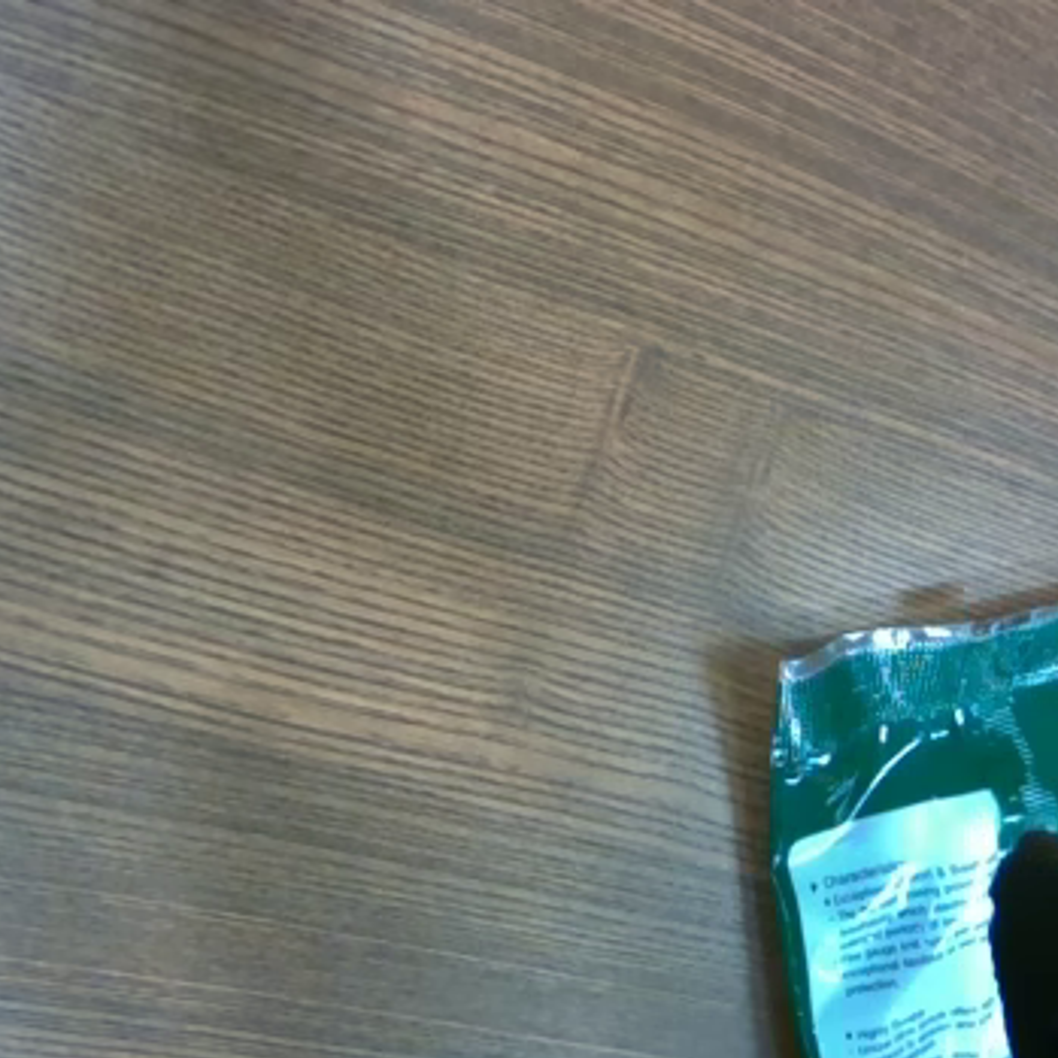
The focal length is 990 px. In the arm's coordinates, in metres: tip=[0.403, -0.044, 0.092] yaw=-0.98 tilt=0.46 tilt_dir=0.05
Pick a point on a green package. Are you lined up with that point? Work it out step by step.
Green package: at (974, 732)
Going straight down, the gripper lands at: (345, 686)
Offset right in the image ~ 0.141 m
Offset up in the image ~ -0.015 m
Image right, in the arm's axes = (cos(yaw), sin(yaw)) = (cos(-0.98), sin(-0.98)) = (0.557, -0.830)
Image up, in the arm's axes = (-sin(yaw), cos(yaw)) = (0.830, 0.557)
Move = offset right * image right + offset up * image up = 0.141 * (0.557, -0.830) + (-0.015) * (0.830, 0.557) = (0.066, -0.125) m
New position = tip + move = (0.403, -0.044) + (0.066, -0.125) = (0.469, -0.169) m
Length of the move = sqrt(0.066**2 + (-0.125)**2) = 0.141 m
Lined up (within 0.02 m)? 0.141 >= 0.02, so no
